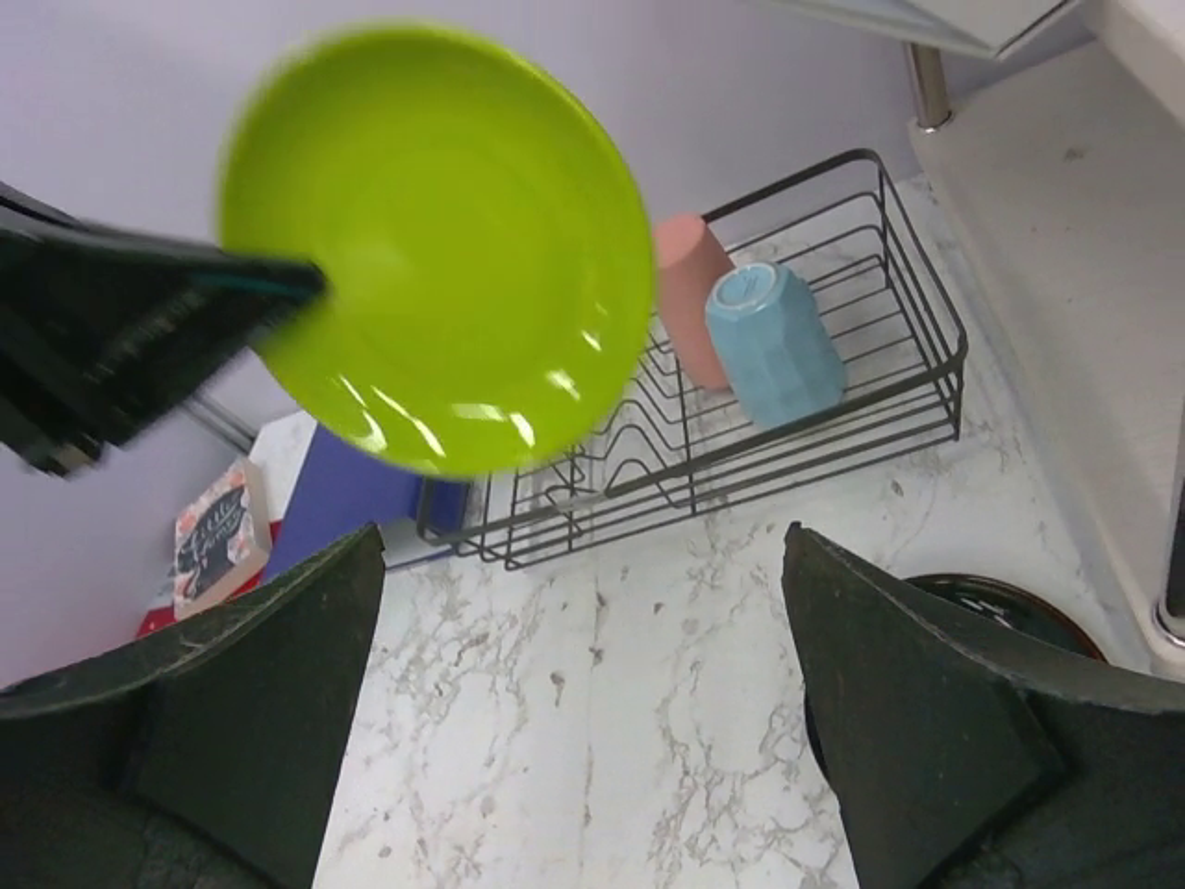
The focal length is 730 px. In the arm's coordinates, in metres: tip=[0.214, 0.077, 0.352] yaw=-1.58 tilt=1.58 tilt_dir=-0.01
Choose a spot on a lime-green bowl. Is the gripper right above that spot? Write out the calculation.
Lime-green bowl: at (463, 202)
Going straight down, the gripper lands at: (906, 863)
Error right in the image ≈ -0.035 m
Error up in the image ≈ 0.137 m
Image right, in the arm's axes = (cos(yaw), sin(yaw)) = (cos(-1.58), sin(-1.58)) = (-0.009, -1.000)
Image up, in the arm's axes = (-sin(yaw), cos(yaw)) = (1.000, -0.009)
Move = error right × image right + error up × image up = -0.035 × (-0.009, -1.000) + 0.137 × (1.000, -0.009) = (0.137, 0.034) m
Goal = tip + move = (0.214, 0.077) + (0.137, 0.034) = (0.351, 0.111) m
Length of the move = √(0.137² + 0.034²) = 0.141 m
Lined up (within 0.02 m)? 0.141 ≥ 0.02, so no
